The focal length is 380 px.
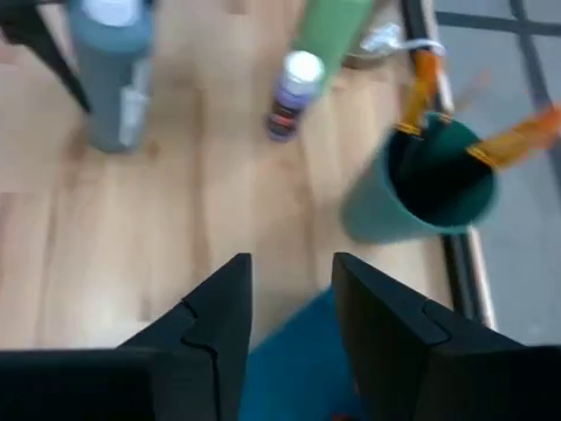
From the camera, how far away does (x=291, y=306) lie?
33.5cm

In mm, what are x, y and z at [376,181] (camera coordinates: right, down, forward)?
(64, -19, 259)

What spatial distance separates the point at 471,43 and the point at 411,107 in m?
1.650

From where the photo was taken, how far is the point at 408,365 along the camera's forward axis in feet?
0.220

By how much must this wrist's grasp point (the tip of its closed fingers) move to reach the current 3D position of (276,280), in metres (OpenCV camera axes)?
(-0.010, 0.043, 0.230)

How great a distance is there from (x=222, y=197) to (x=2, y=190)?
189 mm

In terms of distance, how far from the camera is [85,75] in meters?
0.234

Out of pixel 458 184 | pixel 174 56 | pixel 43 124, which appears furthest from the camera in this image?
pixel 174 56

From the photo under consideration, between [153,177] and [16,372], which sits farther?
[153,177]

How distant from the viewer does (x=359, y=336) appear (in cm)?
8.9

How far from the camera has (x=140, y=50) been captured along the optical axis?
0.217 meters

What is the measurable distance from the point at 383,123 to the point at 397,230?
6.71 inches

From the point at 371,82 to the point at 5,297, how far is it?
402 millimetres

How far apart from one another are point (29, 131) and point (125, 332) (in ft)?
0.660

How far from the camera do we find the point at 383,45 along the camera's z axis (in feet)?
1.359

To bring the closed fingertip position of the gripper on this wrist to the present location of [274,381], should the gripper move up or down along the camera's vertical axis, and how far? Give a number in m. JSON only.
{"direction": "down", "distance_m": 0.123}

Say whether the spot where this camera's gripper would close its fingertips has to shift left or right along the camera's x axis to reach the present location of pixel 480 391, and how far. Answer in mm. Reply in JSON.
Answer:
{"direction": "right", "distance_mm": 20}

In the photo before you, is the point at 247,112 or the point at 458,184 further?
the point at 247,112

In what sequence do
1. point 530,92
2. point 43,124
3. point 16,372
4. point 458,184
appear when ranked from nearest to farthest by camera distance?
1. point 16,372
2. point 458,184
3. point 43,124
4. point 530,92

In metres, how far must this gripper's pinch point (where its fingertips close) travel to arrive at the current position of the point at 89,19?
0.181

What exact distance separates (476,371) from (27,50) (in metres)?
0.445

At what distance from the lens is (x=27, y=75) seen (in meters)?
0.349

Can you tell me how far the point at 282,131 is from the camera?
357mm

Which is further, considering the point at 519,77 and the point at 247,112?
the point at 519,77

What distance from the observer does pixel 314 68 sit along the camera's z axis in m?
0.291

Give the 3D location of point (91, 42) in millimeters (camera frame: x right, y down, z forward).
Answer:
(-103, -92, 203)

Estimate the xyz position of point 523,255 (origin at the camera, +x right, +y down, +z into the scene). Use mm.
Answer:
(853, 159, 1371)
